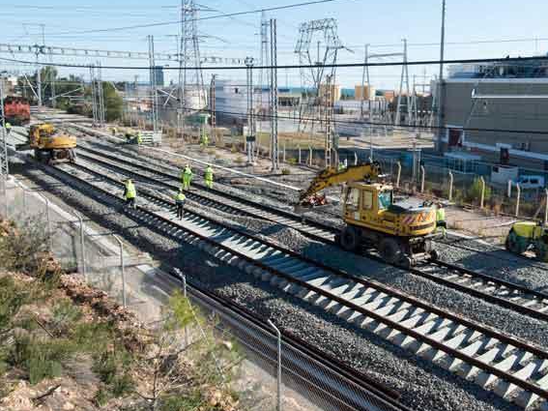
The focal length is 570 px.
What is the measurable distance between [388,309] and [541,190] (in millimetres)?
25176

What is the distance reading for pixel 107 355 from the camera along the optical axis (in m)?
10.4

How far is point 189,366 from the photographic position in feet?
34.1

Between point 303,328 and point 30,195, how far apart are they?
1491 centimetres

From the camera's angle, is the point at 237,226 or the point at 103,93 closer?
the point at 237,226

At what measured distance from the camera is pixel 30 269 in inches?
620

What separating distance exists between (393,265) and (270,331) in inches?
188

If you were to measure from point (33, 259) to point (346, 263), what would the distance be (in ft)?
26.5

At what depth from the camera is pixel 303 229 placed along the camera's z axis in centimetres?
2104

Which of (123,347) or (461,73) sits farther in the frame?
(461,73)

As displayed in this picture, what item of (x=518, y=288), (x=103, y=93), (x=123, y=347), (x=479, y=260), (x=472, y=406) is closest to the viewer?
(x=472, y=406)

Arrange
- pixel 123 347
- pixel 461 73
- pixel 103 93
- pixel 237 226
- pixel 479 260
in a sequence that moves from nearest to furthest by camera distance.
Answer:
pixel 123 347 < pixel 479 260 < pixel 237 226 < pixel 461 73 < pixel 103 93

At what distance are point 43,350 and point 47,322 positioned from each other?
1.75 m

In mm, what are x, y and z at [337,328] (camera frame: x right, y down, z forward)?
(1468, 2736, 12957)

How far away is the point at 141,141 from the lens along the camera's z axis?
48252 mm

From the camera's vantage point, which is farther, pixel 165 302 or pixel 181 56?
pixel 181 56

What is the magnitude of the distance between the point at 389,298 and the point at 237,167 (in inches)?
969

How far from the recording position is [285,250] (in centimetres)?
1821

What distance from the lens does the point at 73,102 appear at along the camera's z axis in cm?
8497

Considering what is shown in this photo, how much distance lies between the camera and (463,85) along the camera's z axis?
163 feet

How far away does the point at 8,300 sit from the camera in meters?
11.4

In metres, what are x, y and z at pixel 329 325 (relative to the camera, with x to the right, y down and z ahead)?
(1.29, 2.70, 13.14)

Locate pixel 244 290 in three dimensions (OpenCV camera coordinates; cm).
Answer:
(-68, 221, 1565)
